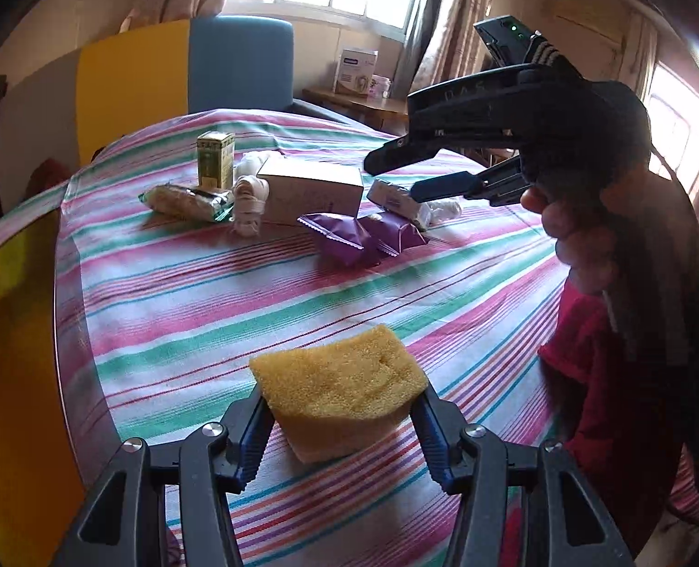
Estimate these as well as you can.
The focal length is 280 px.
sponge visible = yes
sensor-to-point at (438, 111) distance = 0.117 m
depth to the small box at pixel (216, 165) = 0.248 m
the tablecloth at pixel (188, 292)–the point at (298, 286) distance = 0.082 m
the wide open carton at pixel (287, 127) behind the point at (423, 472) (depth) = not in view
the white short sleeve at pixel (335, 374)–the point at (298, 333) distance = not found
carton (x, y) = (312, 193)
